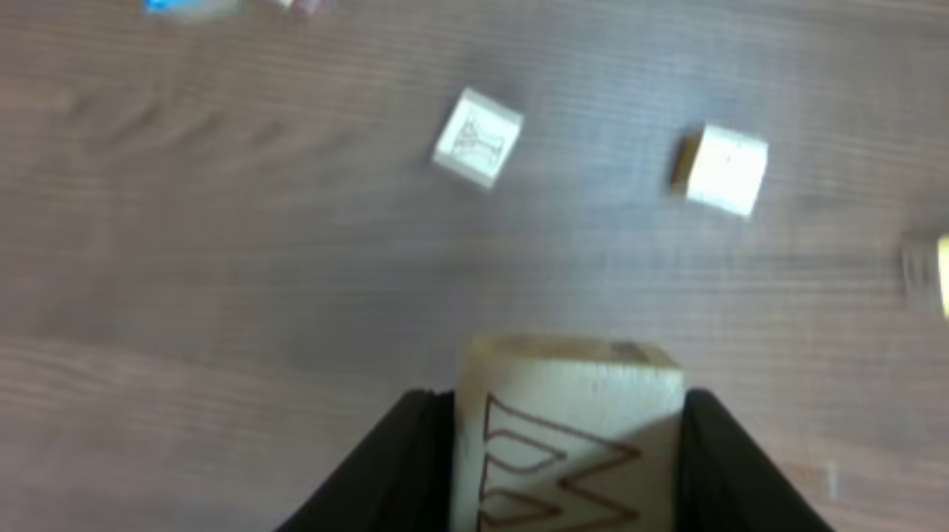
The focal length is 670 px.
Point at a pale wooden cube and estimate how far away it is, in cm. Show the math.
Pixel: (568, 403)
Endpoints: (457, 445), (676, 457)
Size in the image = √((676 - 457)² + (457 - 445)²) = 219 px
True size ≈ 2.8 cm
Distance = focal length · true size / size in the image = 670 · 2.8 / 219 = 8.6 cm
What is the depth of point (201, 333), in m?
0.322
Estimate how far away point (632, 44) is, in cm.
32.8
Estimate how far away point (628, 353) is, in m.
0.089
